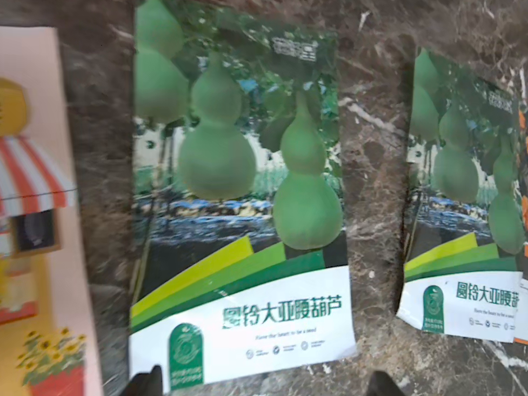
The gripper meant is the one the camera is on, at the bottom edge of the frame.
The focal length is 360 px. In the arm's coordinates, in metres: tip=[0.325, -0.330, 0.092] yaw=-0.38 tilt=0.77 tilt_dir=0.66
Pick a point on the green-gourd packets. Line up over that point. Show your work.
Green-gourd packets: pixel (238, 178)
Spot straight below the gripper: (183, 337)
Gap right in the image ~ 0.026 m
Gap up in the image ~ 0.070 m
Image right, in the arm's axes = (cos(yaw), sin(yaw)) = (cos(-0.38), sin(-0.38)) = (0.929, -0.371)
Image up, in the arm's axes = (-sin(yaw), cos(yaw)) = (0.371, 0.929)
Move = gap right * image right + gap up * image up = 0.026 * (0.929, -0.371) + 0.070 * (0.371, 0.929) = (0.050, 0.055) m
Goal = tip + move = (0.325, -0.330) + (0.050, 0.055) = (0.375, -0.275) m
Length of the move = sqrt(0.050**2 + 0.055**2) = 0.074 m
Lined up before the move (within 0.02 m)? 0.074 >= 0.02, so no
